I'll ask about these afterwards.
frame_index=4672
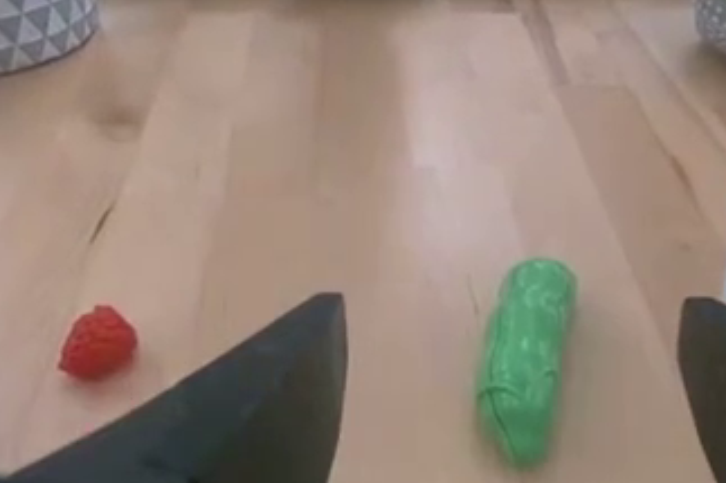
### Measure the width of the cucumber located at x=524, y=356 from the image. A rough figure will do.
29 millimeters

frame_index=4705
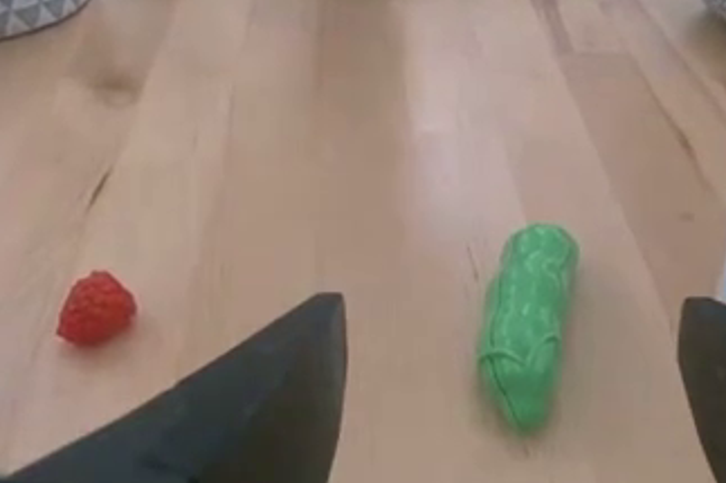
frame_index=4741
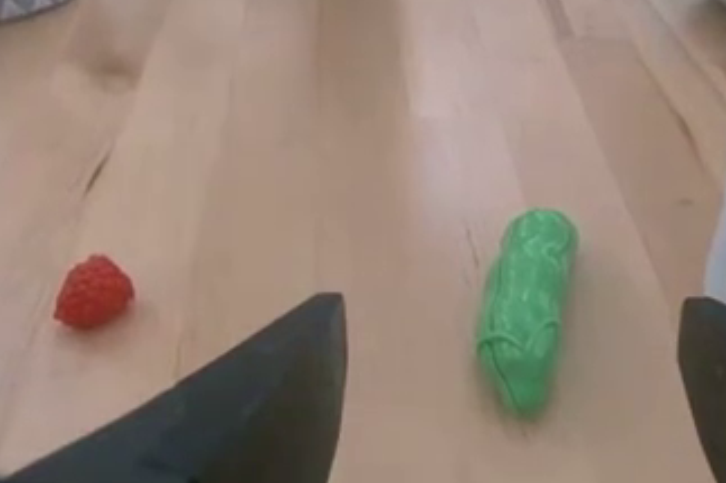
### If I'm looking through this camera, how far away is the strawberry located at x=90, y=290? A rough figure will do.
260 millimeters

